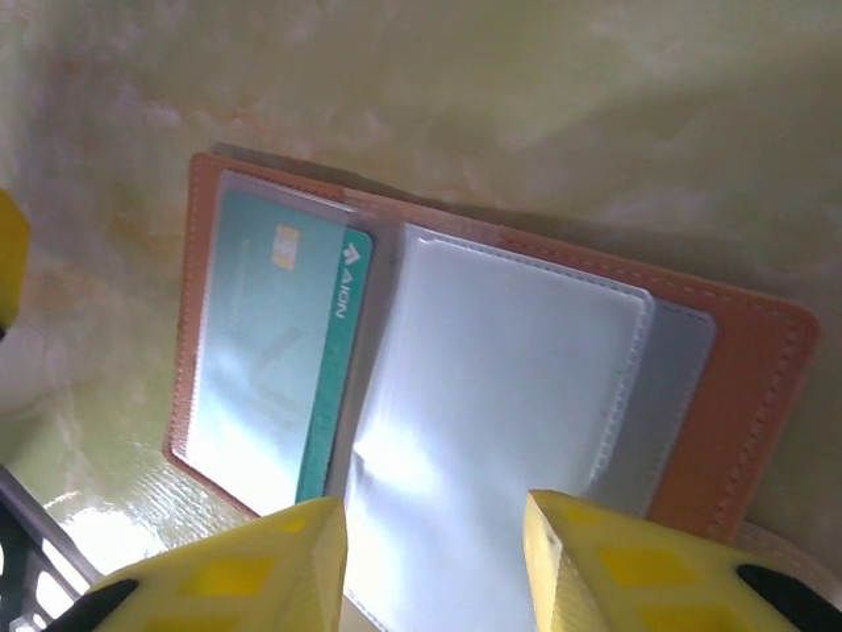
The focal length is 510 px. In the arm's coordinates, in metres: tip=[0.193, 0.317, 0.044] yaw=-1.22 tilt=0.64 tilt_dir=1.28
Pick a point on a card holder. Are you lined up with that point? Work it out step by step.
Card holder: pixel (750, 396)
Going straight down, the gripper lands at: (493, 470)
Error right in the picture ≈ 0.049 m
Error up in the picture ≈ 0.020 m
Picture right, in the arm's axes = (cos(yaw), sin(yaw)) = (cos(-1.22), sin(-1.22)) = (0.344, -0.939)
Picture up, in the arm's axes = (-sin(yaw), cos(yaw)) = (0.939, 0.344)
Move = error right × picture right + error up × picture up = 0.049 × (0.344, -0.939) + 0.020 × (0.939, 0.344) = (0.036, -0.039) m
New position = tip + move = (0.193, 0.317) + (0.036, -0.039) = (0.229, 0.278) m
Length of the move = √(0.036² + (-0.039)²) = 0.053 m
Lined up (within 0.02 m)? 0.053 ≥ 0.02, so no
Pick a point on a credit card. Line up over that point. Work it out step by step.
Credit card: pixel (265, 357)
Going straight down, the gripper lands at: (493, 470)
Error right in the picture ≈ -0.067 m
Error up in the picture ≈ 0.023 m
Picture right, in the arm's axes = (cos(yaw), sin(yaw)) = (cos(-1.22), sin(-1.22)) = (0.344, -0.939)
Picture up, in the arm's axes = (-sin(yaw), cos(yaw)) = (0.939, 0.344)
Move = error right × picture right + error up × picture up = -0.067 × (0.344, -0.939) + 0.023 × (0.939, 0.344) = (-0.001, 0.071) m
New position = tip + move = (0.193, 0.317) + (-0.001, 0.071) = (0.192, 0.388) m
Length of the move = √((-0.001)² + 0.071²) = 0.071 m
Lined up already (within 0.02 m)? 0.071 ≥ 0.02, so no
